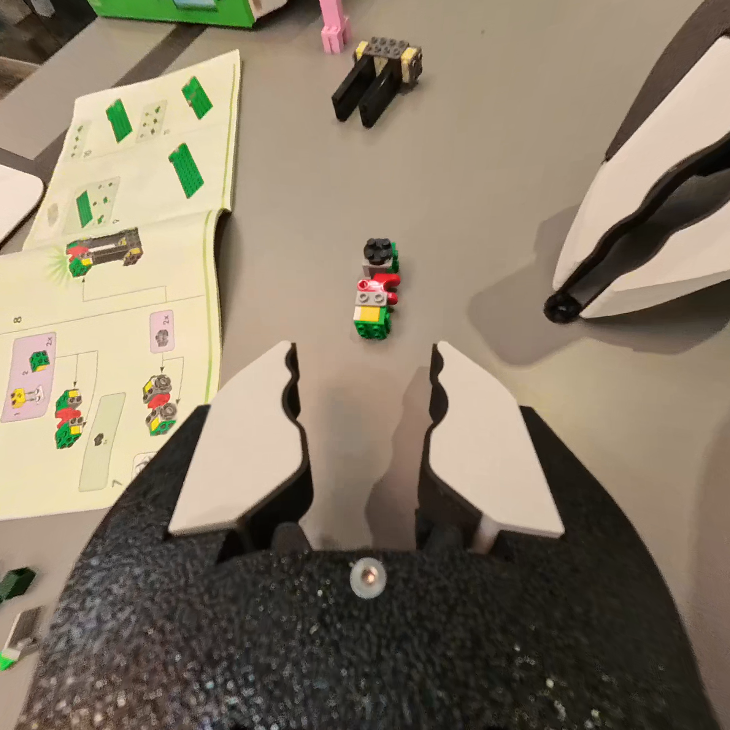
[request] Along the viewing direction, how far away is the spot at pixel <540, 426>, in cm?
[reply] 8.5 cm
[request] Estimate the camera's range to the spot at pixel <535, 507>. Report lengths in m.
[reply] 0.065 m
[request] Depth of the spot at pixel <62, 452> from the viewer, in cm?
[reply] 17.6 cm
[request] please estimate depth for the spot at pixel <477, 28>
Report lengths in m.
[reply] 0.251 m
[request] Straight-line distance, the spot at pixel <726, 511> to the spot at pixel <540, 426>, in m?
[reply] 0.106 m
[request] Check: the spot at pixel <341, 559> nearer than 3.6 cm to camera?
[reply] no
